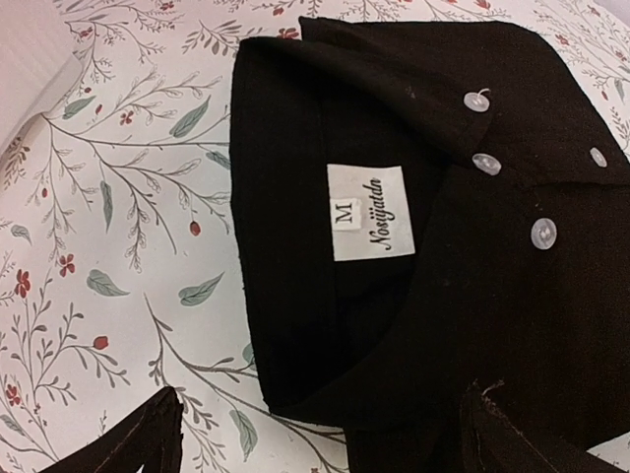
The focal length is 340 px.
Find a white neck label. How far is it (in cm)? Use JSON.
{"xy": [370, 222], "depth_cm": 10.7}
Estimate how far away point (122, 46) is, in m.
0.215
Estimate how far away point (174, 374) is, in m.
0.147
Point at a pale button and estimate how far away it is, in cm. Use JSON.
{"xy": [543, 231], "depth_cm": 10.3}
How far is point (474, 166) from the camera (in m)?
0.106
